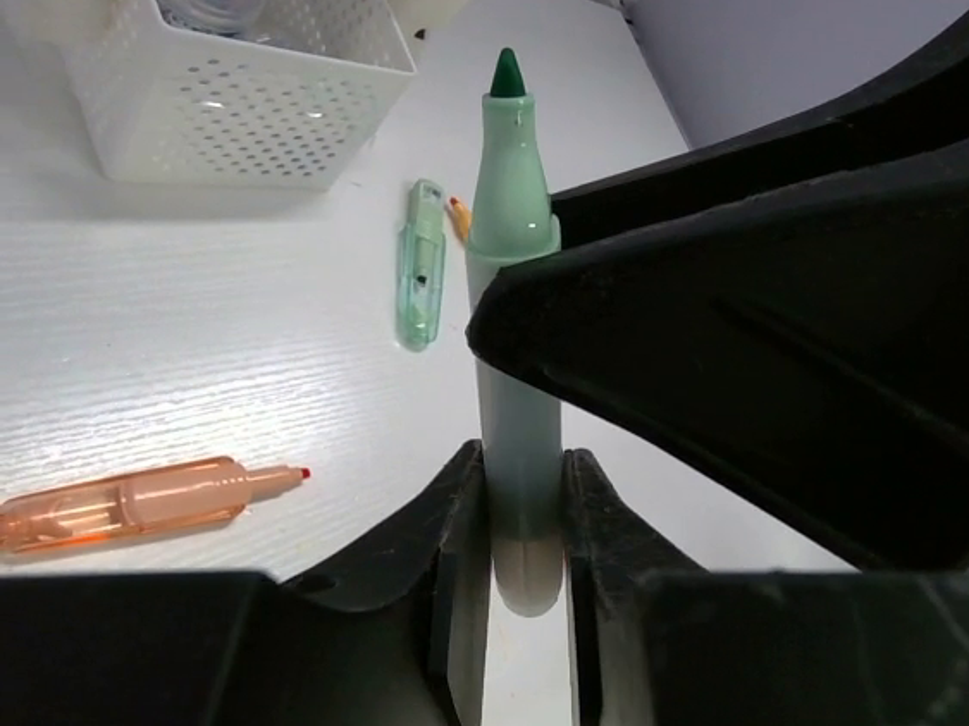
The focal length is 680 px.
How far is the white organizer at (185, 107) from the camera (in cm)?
30.2
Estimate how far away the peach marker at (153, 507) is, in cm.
27.0
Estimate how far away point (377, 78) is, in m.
0.318
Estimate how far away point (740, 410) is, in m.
0.095
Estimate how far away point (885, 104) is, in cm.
10.9
